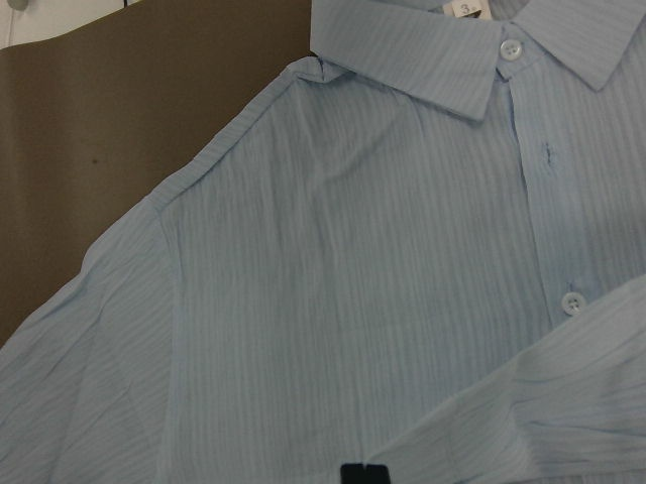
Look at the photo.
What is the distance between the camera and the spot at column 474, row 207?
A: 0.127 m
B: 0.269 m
B: 0.269 m

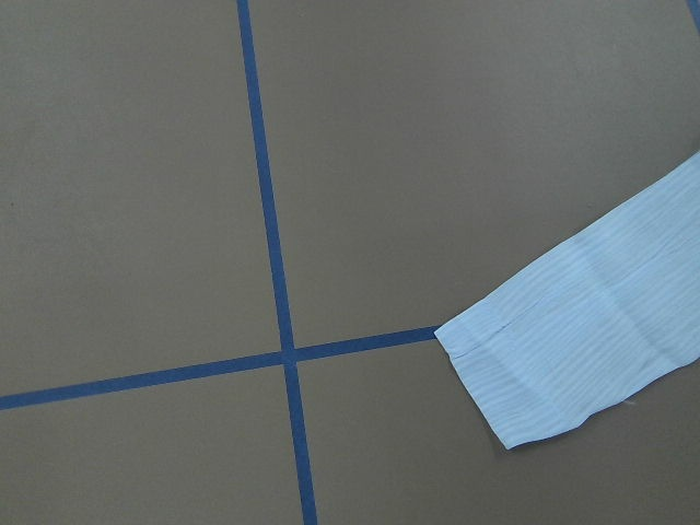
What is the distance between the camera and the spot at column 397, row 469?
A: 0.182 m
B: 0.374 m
B: 0.374 m

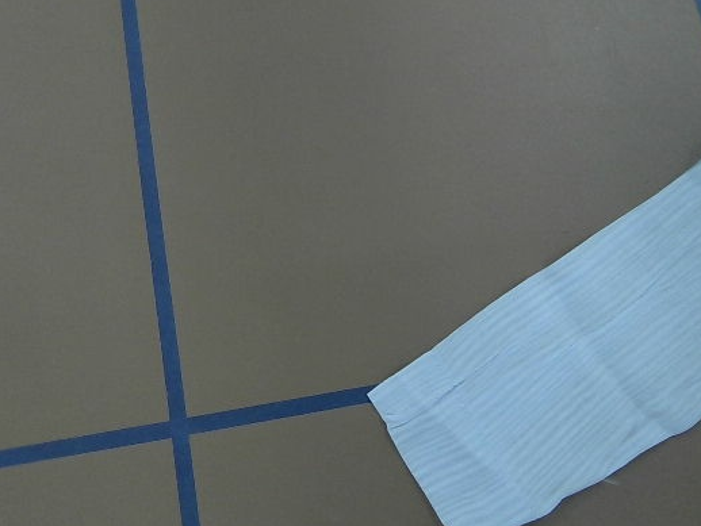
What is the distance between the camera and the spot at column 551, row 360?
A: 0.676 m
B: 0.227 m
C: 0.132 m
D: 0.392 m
D: 0.392 m

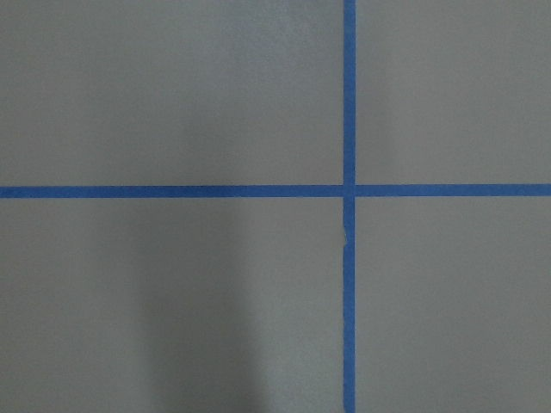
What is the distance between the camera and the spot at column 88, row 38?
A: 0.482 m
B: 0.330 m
B: 0.330 m

